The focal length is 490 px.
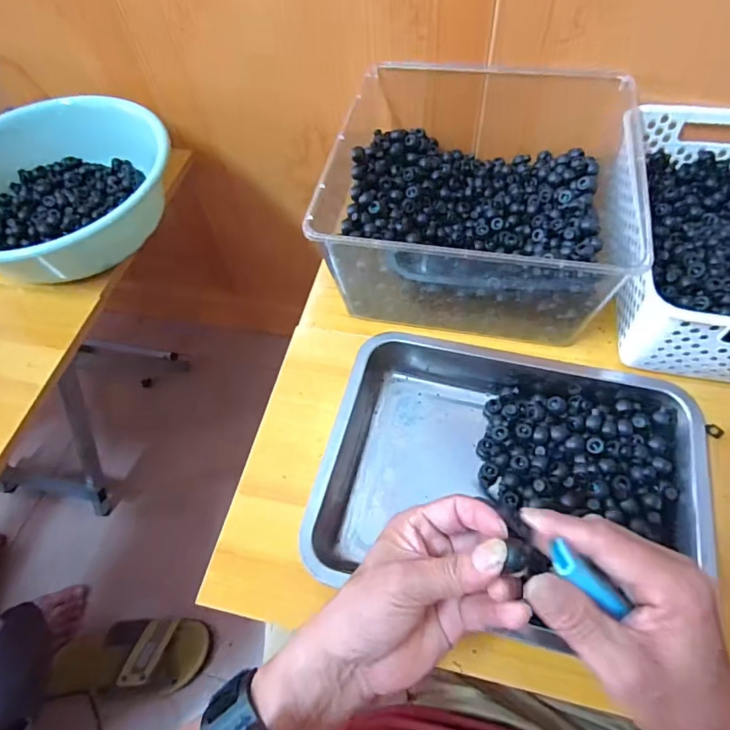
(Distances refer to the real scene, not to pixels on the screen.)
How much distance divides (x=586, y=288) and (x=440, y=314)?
0.472 ft

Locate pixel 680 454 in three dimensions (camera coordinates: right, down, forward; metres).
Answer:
(0.275, 0.078, 0.422)

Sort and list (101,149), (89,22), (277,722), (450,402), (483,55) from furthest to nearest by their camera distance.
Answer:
(101,149) → (89,22) → (483,55) → (450,402) → (277,722)

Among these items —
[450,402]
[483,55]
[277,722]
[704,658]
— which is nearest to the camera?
[704,658]

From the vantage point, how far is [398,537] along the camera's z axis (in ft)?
1.012

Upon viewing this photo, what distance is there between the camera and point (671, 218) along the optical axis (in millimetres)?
555

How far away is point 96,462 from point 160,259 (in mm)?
434

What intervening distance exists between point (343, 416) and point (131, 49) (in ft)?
1.941

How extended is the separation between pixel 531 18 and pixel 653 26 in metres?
0.124

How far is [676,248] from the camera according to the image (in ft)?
1.738

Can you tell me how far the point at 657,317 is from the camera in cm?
43.2

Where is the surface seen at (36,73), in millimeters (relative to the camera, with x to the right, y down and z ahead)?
(-488, -433, 725)

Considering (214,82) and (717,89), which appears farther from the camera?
(214,82)

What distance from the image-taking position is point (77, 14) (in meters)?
0.628

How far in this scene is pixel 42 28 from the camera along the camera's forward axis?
65.5 cm

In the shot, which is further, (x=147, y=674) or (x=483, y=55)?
(x=147, y=674)

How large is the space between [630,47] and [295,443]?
1.782 ft

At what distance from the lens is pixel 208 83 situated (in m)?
0.672

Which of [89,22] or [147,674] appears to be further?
[147,674]

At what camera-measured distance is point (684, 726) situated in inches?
8.88

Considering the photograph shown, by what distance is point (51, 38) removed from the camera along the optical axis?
66.5 cm

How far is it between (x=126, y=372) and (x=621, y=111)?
106.1cm

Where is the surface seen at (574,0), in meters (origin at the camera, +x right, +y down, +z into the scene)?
(0.210, -0.365, 0.488)
